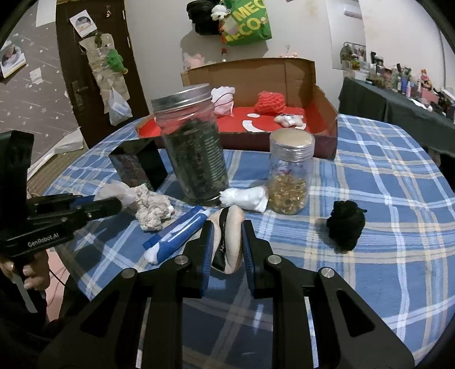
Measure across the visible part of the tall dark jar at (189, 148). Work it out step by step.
True span: about 5.2 cm
Edges: (167, 153), (219, 142)
Apparent span = sqrt((219 - 167)^2 + (153 - 142)^2) = 53 px
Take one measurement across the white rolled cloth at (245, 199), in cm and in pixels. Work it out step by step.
True span: about 4.9 cm
Edges: (219, 199), (268, 199)
Apparent span = 268 - 219 = 49 px
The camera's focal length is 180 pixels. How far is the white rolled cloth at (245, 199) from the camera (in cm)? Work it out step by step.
Distance = focal length * true span / apparent span = 180 * 4.9 / 49 = 18.0 cm
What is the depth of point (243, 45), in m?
1.025
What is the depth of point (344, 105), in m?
0.963
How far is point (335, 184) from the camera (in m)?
0.187
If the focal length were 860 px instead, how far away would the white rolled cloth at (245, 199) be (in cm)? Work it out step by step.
Distance = focal length * true span / apparent span = 860 * 4.9 / 49 = 86.0 cm
